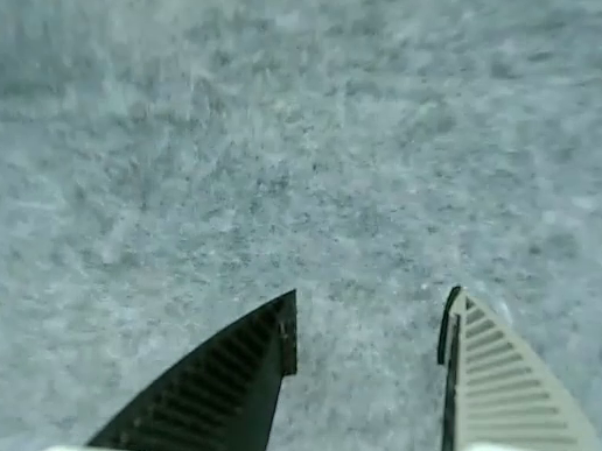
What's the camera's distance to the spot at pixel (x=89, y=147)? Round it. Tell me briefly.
Looks like 13 centimetres.
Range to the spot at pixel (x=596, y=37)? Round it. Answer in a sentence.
It's roughly 11 centimetres from the lens.
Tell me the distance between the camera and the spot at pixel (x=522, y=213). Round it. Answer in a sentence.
Its depth is about 12 centimetres.
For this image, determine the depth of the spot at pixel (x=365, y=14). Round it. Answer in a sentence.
The spot at pixel (x=365, y=14) sits about 12 centimetres away.
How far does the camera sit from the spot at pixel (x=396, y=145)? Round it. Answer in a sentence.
The depth is 12 centimetres.
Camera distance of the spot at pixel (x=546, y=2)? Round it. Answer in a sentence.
The spot at pixel (x=546, y=2) sits about 11 centimetres away.
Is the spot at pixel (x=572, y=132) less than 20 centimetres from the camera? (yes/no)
yes
